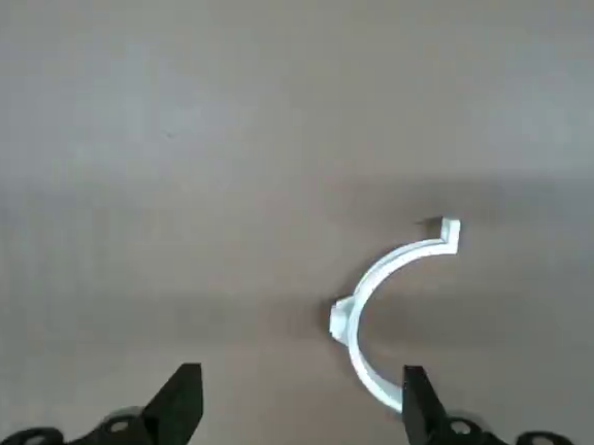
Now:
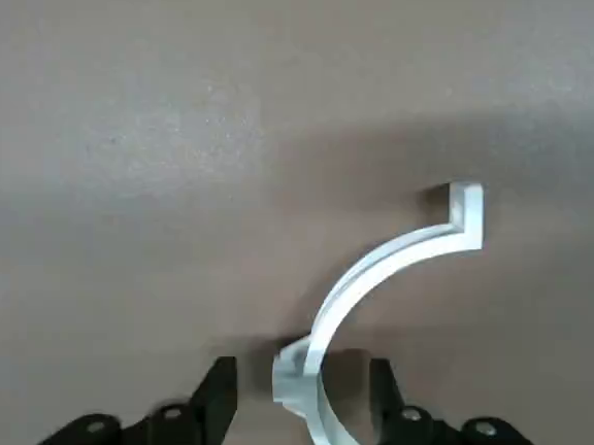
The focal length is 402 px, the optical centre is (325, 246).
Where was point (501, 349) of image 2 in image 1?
[466, 314]
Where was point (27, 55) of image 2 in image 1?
[224, 124]
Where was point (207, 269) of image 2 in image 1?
[305, 252]
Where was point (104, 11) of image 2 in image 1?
[272, 107]
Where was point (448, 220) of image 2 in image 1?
[439, 237]
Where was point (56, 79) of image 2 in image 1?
[237, 138]
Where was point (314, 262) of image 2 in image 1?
[367, 254]
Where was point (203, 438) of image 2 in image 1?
on the gripper
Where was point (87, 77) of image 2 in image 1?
[255, 139]
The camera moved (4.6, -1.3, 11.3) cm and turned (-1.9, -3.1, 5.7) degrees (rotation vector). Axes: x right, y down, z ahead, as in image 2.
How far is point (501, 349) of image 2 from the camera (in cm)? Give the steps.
In image 1: (466, 314)
Lens distortion: small
With the camera's turn undone = (466, 314) rotated by (1.9, 3.1, -5.7) degrees = (496, 286)
Parallax in y = 286 - 349 = -63 px
Pixels from centre = 286 - 246 = 40 px
Depth = (focal length * move down - pixels from centre * move ahead) / parallax = (402 * (-1.3) - 40 * 11.3) / (-63) = (-522.6 - 452) / (-63) = -974.6 / (-63) = 15.5 cm
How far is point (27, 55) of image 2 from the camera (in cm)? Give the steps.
In image 1: (224, 124)
Lens distortion: small
With the camera's turn undone = (224, 124) rotated by (1.9, 3.1, -5.7) degrees = (234, 121)
Parallax in x = 234 - 27 = 207 px
Pixels from centre = 234 - 325 = -91 px
Depth = (focal length * move right - pixels from centre * move ahead) / parallax = (402 * 4.6 - (-91) * 11.3) / 207 = (1849.2 - (-1028.3)) / 207 = 2877.5 / 207 = 13.9 cm
